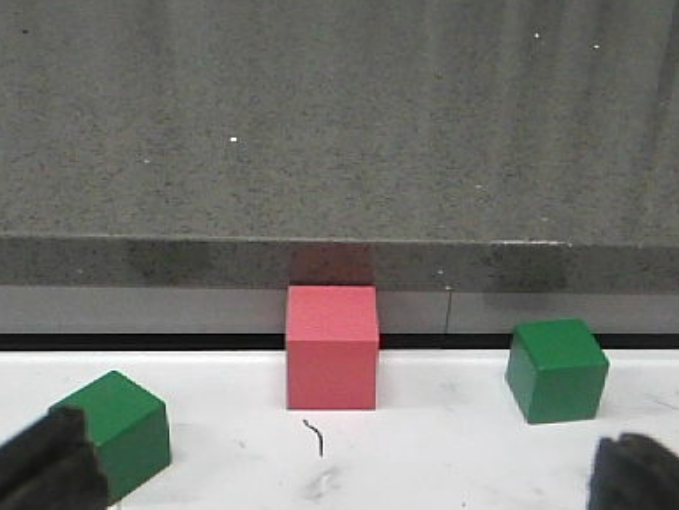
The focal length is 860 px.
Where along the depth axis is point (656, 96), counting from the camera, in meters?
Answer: ~0.810 meters.
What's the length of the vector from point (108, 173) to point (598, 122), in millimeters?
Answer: ~414 millimeters.
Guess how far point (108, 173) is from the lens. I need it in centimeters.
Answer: ~64.7 centimeters.
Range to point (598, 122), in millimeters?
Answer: ~754 millimeters.
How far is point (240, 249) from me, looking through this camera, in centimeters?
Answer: ~58.2 centimeters.
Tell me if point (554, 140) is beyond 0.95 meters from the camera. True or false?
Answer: False.
